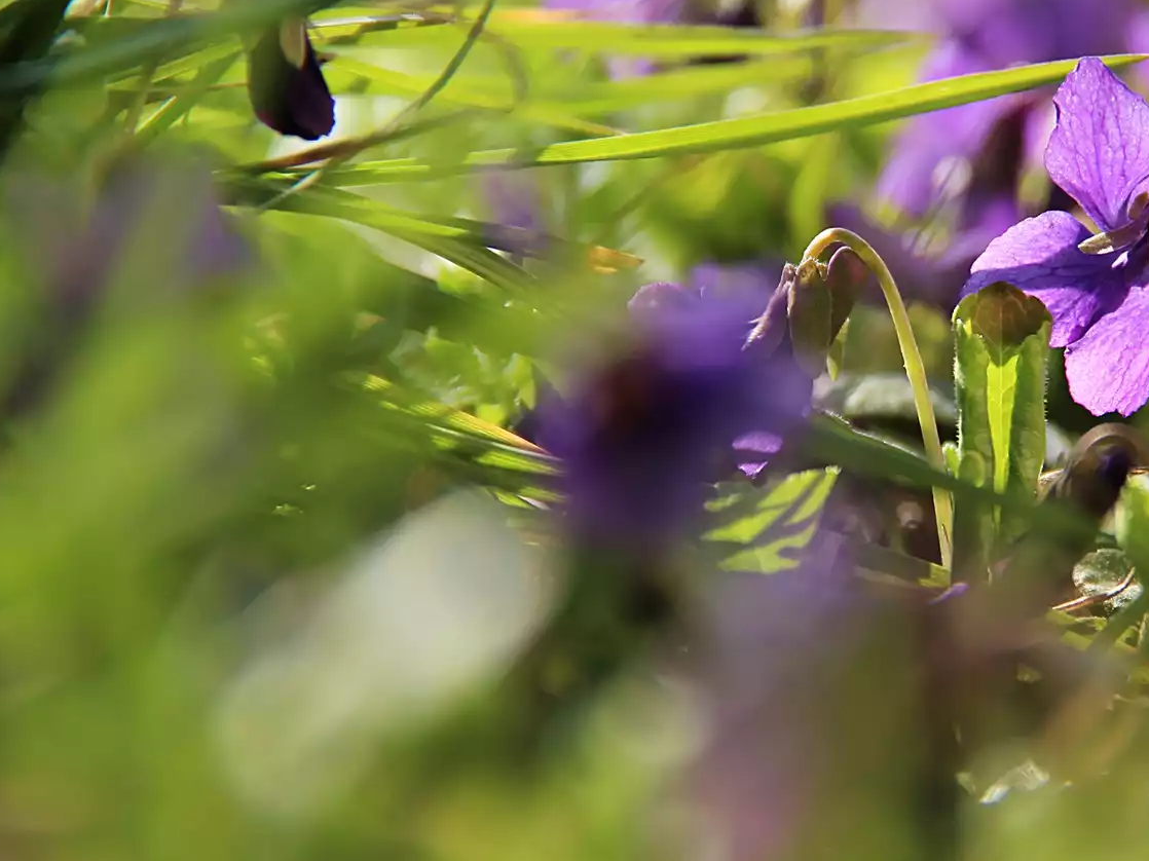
From where the picture was taken, the drooping flower head seen at <1132, 238> is about 0.170 meters away.
The range from the camera to the serrated green leaf seen at <999, 406> is 0.164 meters.
Seen from the camera, the curved flower stem seen at <909, 366> lies at a depth of 0.163 meters.
The photo places the green leaf seen at <744, 125> at a depth of 0.167 meters.
The Euclidean distance from the serrated green leaf seen at <999, 406> to the curved flower stem seen at <909, 366> measures 0.006 meters.
Measured point to point, the green leaf seen at <744, 125> and the drooping flower head seen at <1132, 238> are 0.026 meters apart.
